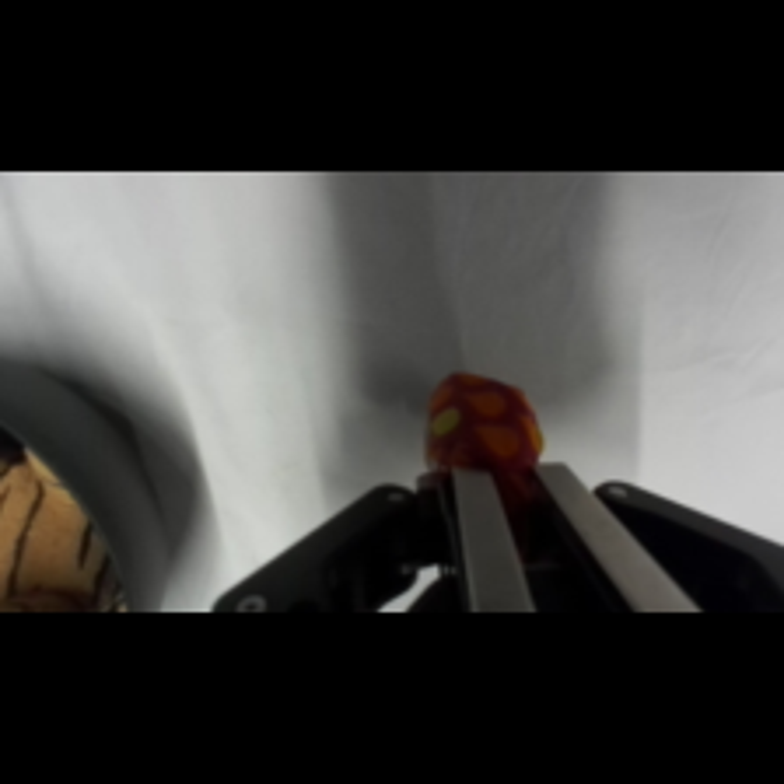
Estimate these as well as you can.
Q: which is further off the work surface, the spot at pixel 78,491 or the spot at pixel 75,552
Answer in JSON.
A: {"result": "spot at pixel 78,491"}
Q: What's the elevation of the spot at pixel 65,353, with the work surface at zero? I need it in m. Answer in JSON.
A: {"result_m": 0.000}
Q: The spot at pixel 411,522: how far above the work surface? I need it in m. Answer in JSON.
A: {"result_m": 0.073}
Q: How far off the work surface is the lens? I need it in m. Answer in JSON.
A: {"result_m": 0.171}
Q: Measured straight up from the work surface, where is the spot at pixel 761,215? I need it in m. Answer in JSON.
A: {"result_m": 0.000}
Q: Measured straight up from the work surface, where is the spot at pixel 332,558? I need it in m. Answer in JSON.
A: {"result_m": 0.093}
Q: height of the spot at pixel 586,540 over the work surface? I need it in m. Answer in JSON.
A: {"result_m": 0.096}
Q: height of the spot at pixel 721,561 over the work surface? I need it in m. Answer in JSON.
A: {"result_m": 0.094}
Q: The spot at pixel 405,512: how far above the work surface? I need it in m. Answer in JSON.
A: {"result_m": 0.075}
